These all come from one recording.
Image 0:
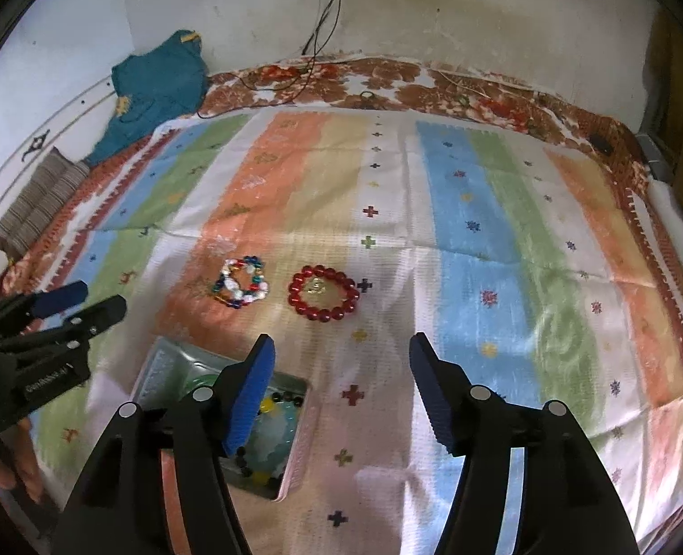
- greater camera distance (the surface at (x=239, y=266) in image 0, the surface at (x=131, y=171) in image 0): surface at (x=131, y=171) in image 0
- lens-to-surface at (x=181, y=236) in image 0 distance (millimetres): 339
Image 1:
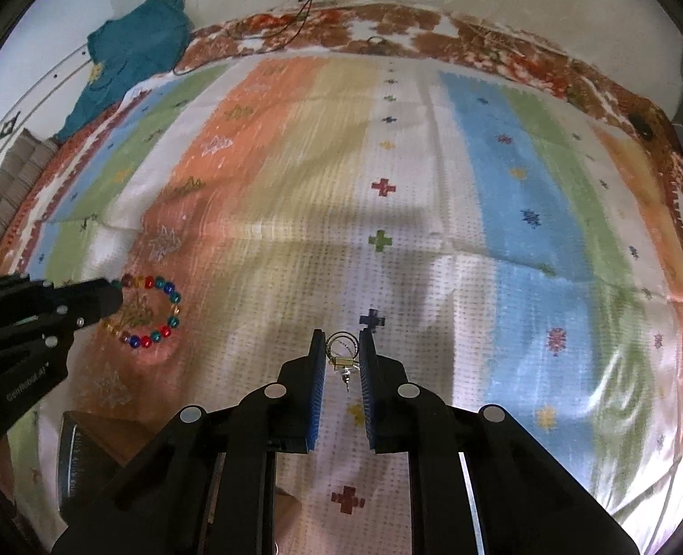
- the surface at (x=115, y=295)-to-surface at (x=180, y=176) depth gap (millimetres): 118
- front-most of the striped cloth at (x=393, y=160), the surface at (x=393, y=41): striped cloth at (x=393, y=160)
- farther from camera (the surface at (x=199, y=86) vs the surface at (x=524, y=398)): surface at (x=199, y=86)
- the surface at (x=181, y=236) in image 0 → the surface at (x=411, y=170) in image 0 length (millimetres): 358
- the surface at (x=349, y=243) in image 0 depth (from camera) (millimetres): 318
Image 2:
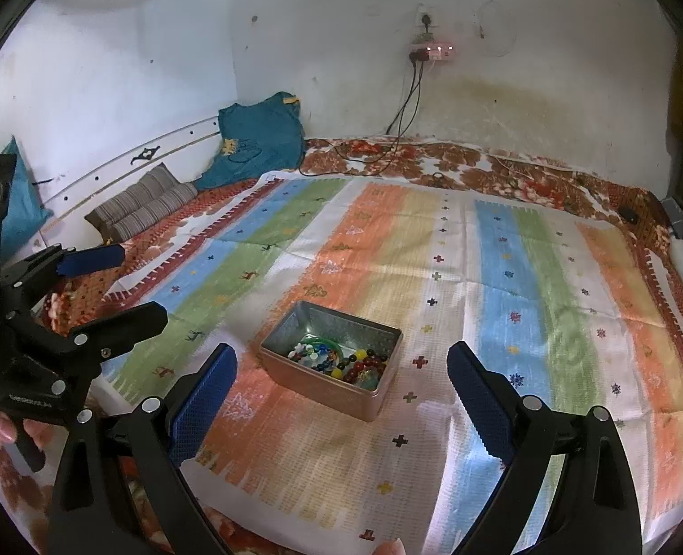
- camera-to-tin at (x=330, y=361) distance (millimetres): 341
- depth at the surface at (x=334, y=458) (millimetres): 239
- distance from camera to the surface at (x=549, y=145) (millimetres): 730
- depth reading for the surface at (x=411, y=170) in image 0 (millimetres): 402
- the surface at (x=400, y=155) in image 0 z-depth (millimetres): 429
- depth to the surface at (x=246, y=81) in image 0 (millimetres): 682
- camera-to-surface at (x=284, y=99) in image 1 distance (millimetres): 297
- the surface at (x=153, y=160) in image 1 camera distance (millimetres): 259
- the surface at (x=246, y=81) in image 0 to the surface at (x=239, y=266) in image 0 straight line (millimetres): 738
